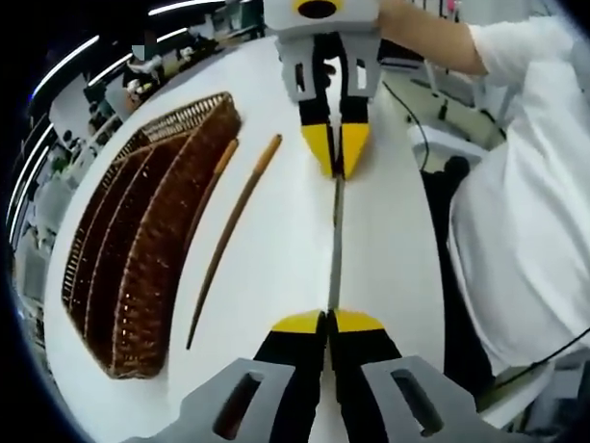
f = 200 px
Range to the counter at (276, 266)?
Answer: Depth: 14.3 centimeters.
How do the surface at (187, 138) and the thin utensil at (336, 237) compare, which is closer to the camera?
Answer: The thin utensil at (336, 237) is closest.
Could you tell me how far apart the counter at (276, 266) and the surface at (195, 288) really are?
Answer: It comes to 7.3 centimeters.
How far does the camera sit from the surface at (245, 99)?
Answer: Roughly 31.2 centimeters.
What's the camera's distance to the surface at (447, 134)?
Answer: That's 31.5 centimeters.
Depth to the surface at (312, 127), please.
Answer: About 14.6 centimeters from the camera.
